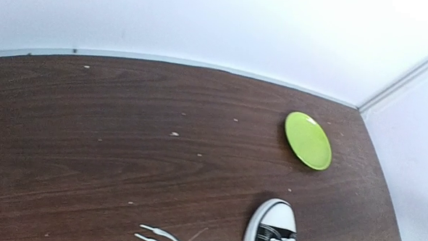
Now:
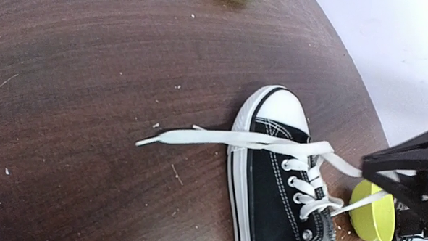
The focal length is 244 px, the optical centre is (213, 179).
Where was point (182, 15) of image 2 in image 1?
[284, 190]
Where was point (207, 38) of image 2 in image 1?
[295, 207]
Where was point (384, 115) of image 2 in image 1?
[407, 237]
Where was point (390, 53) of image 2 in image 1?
[420, 188]
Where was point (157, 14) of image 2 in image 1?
[272, 191]
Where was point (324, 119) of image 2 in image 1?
out of view
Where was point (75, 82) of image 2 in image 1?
[234, 237]
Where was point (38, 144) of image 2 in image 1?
out of view
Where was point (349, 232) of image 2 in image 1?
out of view
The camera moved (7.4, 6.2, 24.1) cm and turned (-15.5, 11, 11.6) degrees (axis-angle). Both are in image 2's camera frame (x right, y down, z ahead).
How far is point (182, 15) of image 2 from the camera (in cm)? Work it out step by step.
In image 1: (284, 190)
Lens distortion: too large to triangulate
Estimated depth ≈ 23.6 cm
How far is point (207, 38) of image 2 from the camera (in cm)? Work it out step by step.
In image 1: (295, 207)
Lens distortion: too large to triangulate
Estimated depth ≈ 24.8 cm
